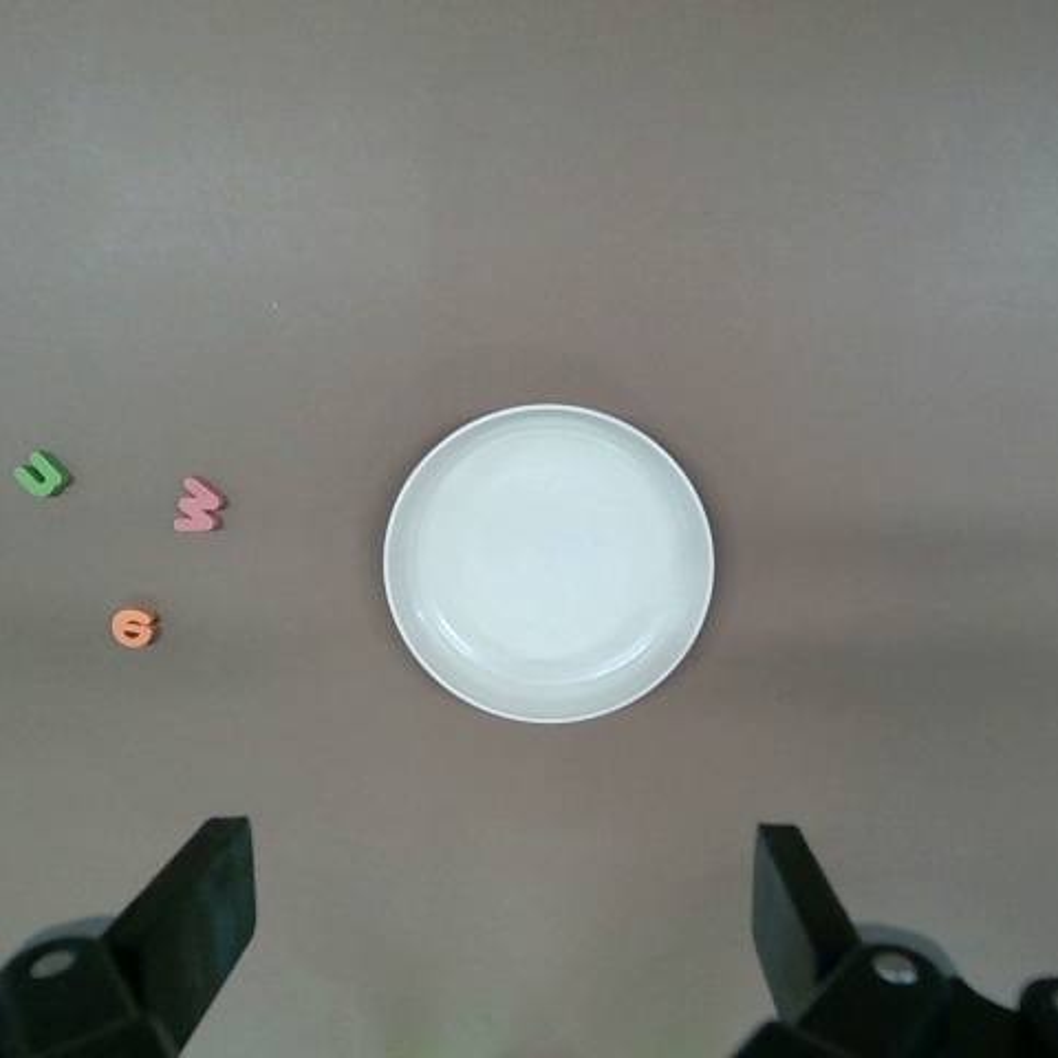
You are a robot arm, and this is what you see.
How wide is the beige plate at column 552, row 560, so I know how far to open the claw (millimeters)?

About 199 millimeters across.

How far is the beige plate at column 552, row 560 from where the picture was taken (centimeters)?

Around 53.2 centimeters.

